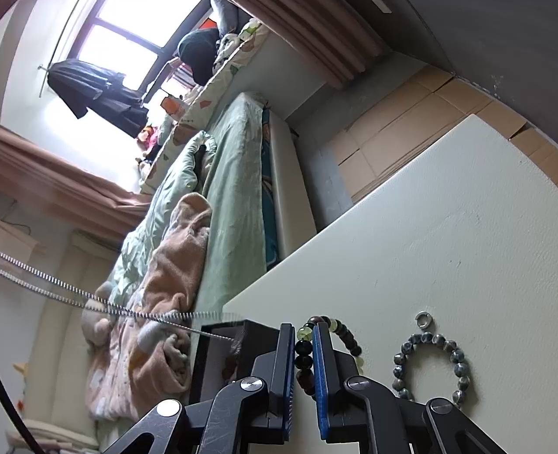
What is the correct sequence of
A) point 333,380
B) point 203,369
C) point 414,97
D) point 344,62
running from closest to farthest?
1. point 333,380
2. point 203,369
3. point 414,97
4. point 344,62

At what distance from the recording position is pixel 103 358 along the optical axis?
1.225m

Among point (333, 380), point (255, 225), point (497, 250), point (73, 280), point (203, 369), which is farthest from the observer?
point (73, 280)

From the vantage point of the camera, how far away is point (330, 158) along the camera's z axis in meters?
1.214

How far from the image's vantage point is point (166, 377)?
378 millimetres

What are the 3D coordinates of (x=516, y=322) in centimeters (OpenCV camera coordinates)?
(14.7, 5.4, 11.0)

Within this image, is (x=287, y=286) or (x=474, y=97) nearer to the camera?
(x=287, y=286)

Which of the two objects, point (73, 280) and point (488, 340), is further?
point (73, 280)

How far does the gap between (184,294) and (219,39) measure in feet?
6.346

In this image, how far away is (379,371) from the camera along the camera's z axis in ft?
0.571

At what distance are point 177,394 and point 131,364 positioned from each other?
0.109m

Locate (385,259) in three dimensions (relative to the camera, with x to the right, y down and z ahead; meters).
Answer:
(0.093, 0.027, 0.221)

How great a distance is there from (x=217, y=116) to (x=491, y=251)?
168.8 cm

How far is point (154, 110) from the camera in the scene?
2.173 m

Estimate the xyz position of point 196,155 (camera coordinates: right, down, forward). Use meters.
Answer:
(-0.315, -0.278, 0.968)

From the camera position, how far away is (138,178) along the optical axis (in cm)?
207.1

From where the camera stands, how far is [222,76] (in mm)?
1417

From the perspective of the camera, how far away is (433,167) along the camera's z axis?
0.717ft

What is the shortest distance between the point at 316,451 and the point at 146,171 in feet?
7.278

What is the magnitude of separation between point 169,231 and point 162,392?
1.372ft

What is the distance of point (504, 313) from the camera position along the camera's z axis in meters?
0.120

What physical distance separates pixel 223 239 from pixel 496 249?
50.1 centimetres
